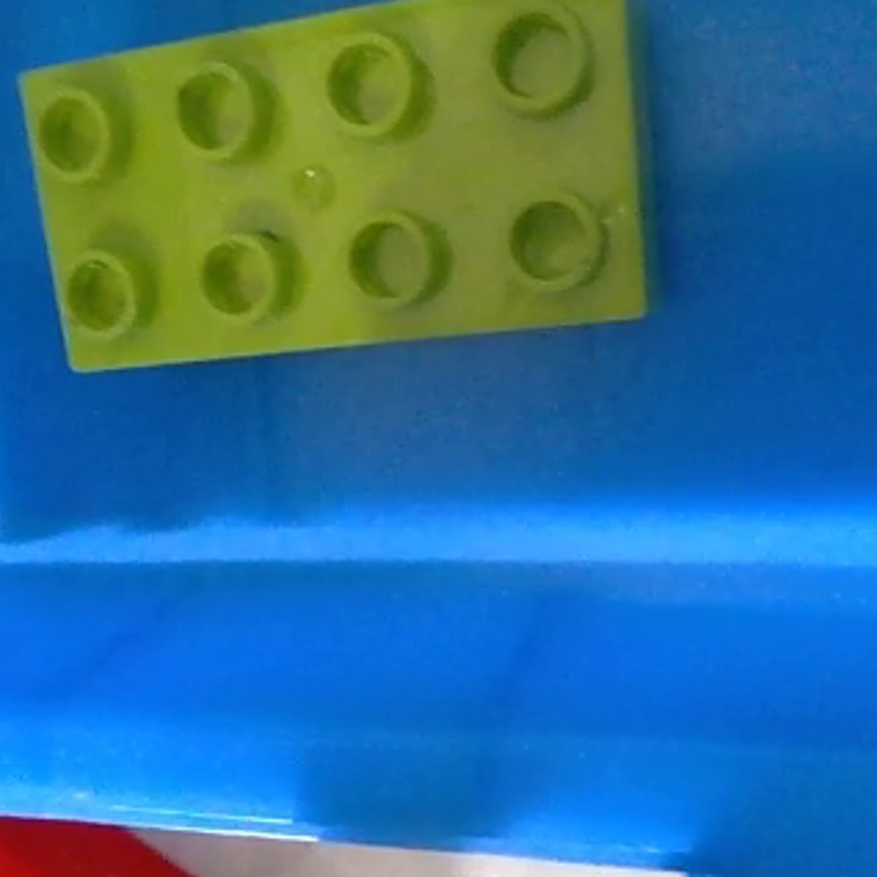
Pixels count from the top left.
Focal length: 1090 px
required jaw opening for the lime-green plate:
32 mm
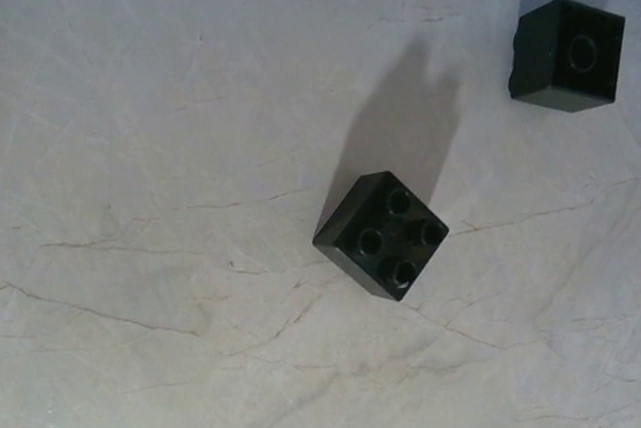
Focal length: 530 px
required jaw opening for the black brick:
36 mm
